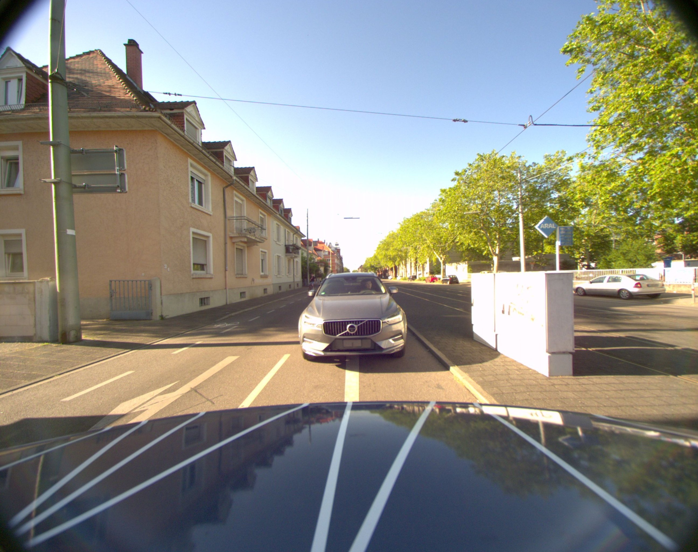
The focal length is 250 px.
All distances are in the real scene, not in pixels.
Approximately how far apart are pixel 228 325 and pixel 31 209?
8.59 meters

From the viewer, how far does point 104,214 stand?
921 centimetres

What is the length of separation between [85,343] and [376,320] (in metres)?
7.86

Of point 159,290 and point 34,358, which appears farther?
point 159,290

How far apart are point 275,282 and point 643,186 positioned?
24.7 meters

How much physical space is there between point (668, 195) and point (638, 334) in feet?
46.2

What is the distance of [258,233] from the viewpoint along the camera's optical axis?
54.4ft

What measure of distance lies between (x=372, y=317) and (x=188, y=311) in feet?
33.0

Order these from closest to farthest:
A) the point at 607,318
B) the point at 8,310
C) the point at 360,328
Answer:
the point at 360,328 → the point at 8,310 → the point at 607,318

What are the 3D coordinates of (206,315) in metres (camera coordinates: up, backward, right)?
(-1.64, -11.07, -6.51)

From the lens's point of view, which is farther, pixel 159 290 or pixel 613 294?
pixel 613 294

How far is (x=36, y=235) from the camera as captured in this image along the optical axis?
919cm

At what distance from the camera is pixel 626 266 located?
69.2ft

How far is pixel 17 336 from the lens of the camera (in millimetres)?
5799

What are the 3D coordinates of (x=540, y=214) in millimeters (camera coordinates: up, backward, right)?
(7209, -27494, 21355)

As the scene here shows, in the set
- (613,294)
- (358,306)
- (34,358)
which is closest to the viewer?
(358,306)

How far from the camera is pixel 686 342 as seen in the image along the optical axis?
5088 millimetres

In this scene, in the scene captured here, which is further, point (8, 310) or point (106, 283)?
point (106, 283)

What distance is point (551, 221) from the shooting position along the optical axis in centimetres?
2357

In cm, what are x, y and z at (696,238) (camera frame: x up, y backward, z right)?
(576, -3533, 4991)

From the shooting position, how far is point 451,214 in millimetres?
27961

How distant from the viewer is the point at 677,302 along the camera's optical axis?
12.2 m

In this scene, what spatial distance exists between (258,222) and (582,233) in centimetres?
5205
